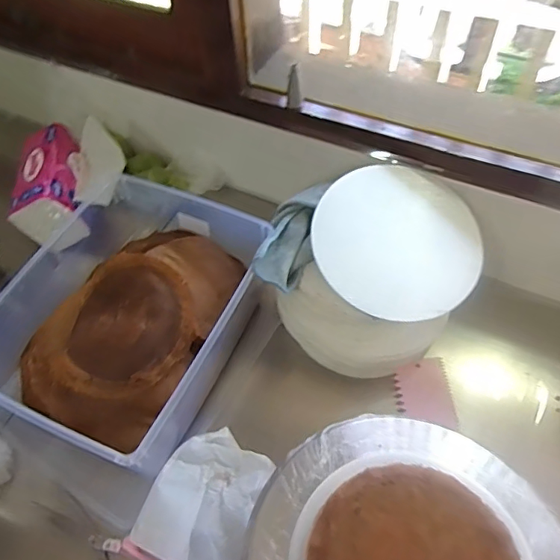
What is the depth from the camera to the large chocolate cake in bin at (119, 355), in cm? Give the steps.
Edges: (186, 229), (64, 426)
Actual span parallel to the image plane ~ 31.3 cm
Span in pixels = sqrt((186 - 64)**2 + (426 - 229)**2) = 232 px
Focal length ~ 500 px
Depth = focal length * actual span / span in pixels = 500 * 31.3 / 232 = 67.5 cm
